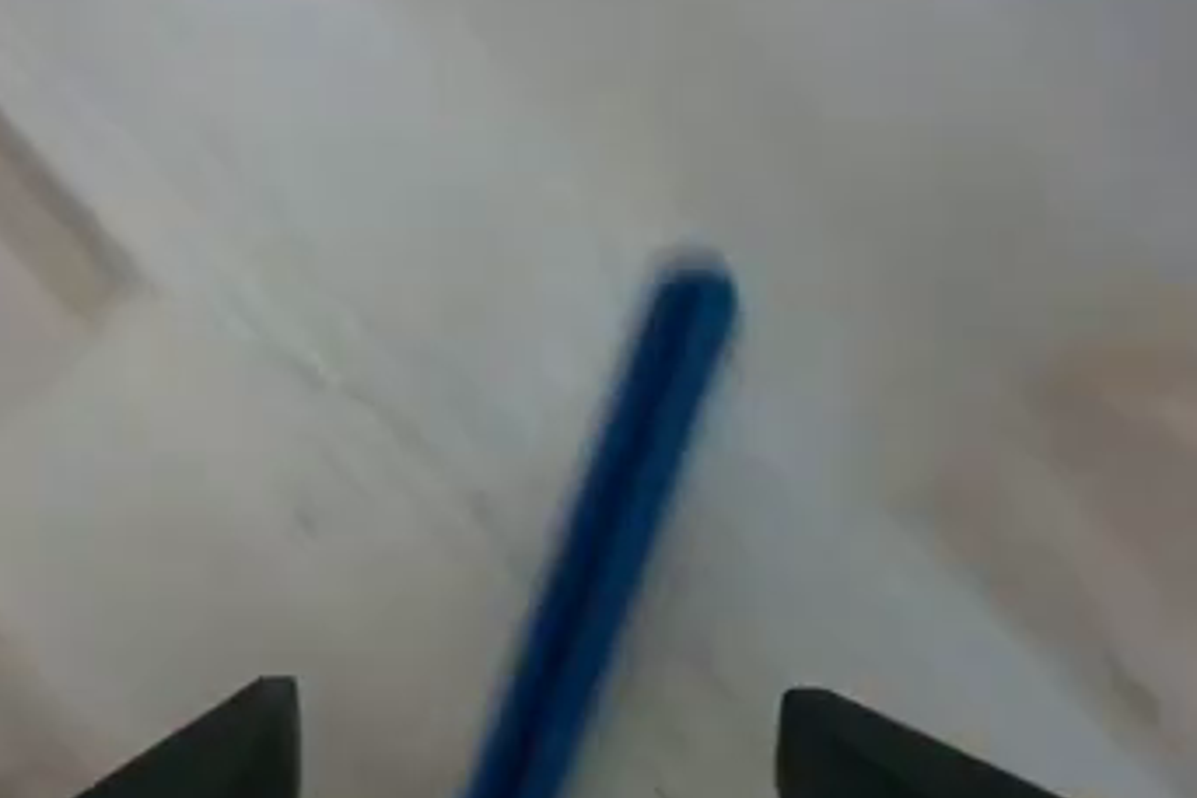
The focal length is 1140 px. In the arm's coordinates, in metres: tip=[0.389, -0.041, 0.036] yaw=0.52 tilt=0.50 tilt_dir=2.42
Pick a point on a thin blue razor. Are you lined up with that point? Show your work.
Thin blue razor: at (558, 663)
Going straight down, the gripper lands at: (559, 722)
Gap right in the image ≈ 0.000 m
Gap up in the image ≈ 0.007 m
Image right, in the arm's axes = (cos(yaw), sin(yaw)) = (cos(0.52), sin(0.52)) = (0.868, 0.497)
Image up, in the arm's axes = (-sin(yaw), cos(yaw)) = (-0.497, 0.868)
Move = gap right × image right + gap up × image up = 0.000 × (0.868, 0.497) + 0.007 × (-0.497, 0.868) = (-0.003, 0.006) m
Goal = tip + move = (0.389, -0.041) + (-0.003, 0.006) = (0.386, -0.035) m
Length of the move = √((-0.003)² + 0.006²) = 0.007 m
Lined up (within 0.02 m)? 0.007 < 0.02, so yes
